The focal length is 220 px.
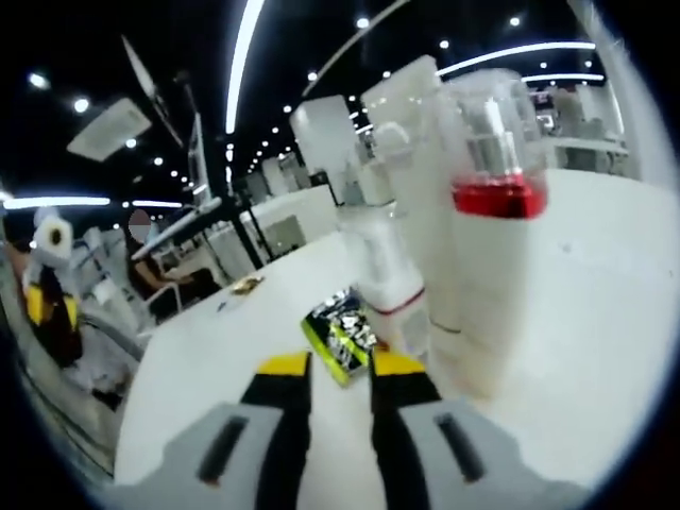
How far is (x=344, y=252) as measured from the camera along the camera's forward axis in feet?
1.328

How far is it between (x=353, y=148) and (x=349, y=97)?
1584 mm

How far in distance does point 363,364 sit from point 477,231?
0.137m

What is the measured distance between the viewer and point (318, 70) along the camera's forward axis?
286.5cm

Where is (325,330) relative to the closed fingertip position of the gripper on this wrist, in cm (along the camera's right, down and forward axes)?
(-2.6, 2.4, 8.9)

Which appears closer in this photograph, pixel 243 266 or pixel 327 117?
pixel 243 266

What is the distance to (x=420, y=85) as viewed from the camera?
0.071 m

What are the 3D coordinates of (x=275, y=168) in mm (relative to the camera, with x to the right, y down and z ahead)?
(-1551, -2039, 4904)

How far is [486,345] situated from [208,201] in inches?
22.43

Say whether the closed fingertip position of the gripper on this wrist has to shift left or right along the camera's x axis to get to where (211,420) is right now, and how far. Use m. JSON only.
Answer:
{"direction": "left", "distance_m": 0.051}

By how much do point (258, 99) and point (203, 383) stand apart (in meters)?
4.475

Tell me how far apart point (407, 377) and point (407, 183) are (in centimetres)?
9.1

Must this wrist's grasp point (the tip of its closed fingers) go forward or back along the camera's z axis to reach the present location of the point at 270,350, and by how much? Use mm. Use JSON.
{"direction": "forward", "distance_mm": 92}

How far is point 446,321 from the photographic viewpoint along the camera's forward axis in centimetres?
11.7

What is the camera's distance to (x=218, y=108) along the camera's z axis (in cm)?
270.0

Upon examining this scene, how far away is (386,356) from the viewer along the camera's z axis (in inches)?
4.03

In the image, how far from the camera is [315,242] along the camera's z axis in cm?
52.2

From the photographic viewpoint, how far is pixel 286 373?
3.25 inches

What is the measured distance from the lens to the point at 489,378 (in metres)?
0.089

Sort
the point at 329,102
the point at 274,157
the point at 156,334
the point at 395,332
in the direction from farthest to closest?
the point at 274,157, the point at 329,102, the point at 156,334, the point at 395,332

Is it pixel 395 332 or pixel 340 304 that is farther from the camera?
pixel 340 304

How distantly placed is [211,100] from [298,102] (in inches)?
82.28

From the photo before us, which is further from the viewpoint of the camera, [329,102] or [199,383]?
[329,102]

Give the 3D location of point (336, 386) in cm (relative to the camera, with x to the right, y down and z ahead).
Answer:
(-0.3, 10.5, 15.4)

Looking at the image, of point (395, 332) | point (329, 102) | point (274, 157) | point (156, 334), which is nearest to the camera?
point (395, 332)

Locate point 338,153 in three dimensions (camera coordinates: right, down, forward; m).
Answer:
(-0.043, -2.027, 4.196)

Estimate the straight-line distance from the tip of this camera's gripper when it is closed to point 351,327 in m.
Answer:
0.084
